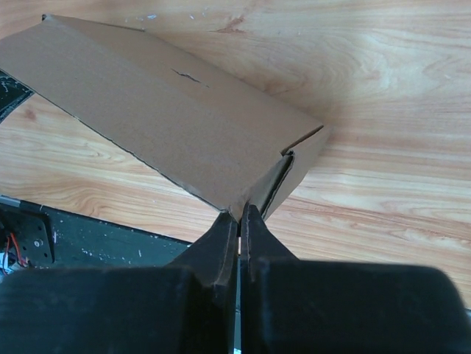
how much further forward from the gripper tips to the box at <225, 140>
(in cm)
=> That'd be 2.5 cm.
